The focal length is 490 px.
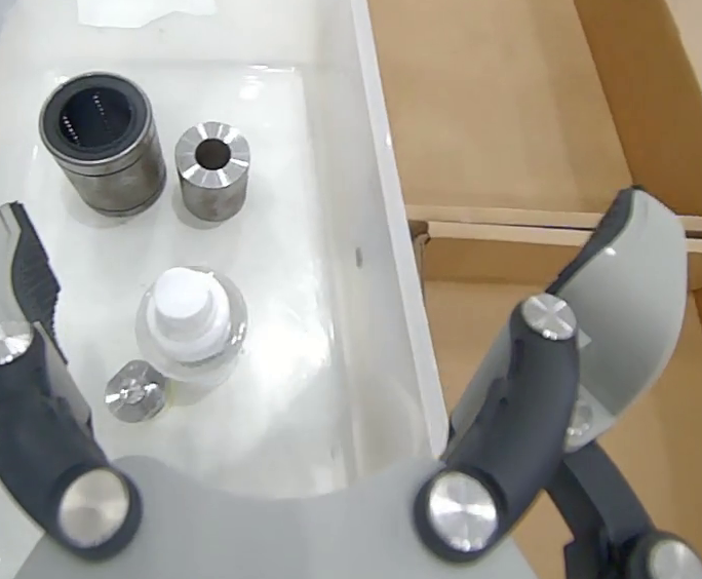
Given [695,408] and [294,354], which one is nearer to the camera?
[294,354]

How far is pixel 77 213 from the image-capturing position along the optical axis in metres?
0.27

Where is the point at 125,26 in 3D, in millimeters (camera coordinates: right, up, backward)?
(-136, 154, -259)

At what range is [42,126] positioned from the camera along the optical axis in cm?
20.7

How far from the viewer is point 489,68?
34.8 cm

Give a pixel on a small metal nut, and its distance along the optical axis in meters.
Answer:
(134, 393), 0.216 meters

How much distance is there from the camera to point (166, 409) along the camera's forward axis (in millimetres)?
262

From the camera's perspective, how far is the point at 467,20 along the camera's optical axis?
354mm

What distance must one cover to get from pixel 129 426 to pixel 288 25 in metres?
0.24

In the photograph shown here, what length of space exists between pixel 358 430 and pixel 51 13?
0.947 feet

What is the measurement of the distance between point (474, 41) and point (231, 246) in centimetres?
24.0

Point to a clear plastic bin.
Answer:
[368, 80]

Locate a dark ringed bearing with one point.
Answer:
(100, 154)

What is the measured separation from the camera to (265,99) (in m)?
0.31

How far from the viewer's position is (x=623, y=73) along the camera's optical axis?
0.35 metres

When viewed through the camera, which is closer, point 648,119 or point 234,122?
point 234,122

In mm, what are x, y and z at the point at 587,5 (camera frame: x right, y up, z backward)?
(192, 223, -369)

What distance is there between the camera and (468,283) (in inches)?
12.10

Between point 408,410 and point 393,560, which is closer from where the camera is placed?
point 393,560

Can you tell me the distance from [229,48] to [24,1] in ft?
0.40
